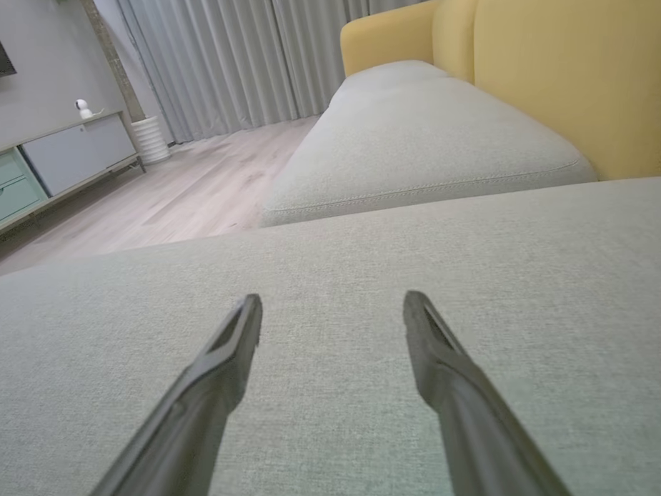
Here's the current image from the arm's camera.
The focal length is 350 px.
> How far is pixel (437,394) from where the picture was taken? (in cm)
About 7.7 centimetres.
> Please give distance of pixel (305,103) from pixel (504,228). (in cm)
About 359.2 centimetres apart.
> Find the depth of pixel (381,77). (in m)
About 1.730 metres from the camera.
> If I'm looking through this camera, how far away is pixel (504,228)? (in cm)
Looks like 30.8 centimetres.
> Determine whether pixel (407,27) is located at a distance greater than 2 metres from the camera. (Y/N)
Y.
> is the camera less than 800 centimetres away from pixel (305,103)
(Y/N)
Y.
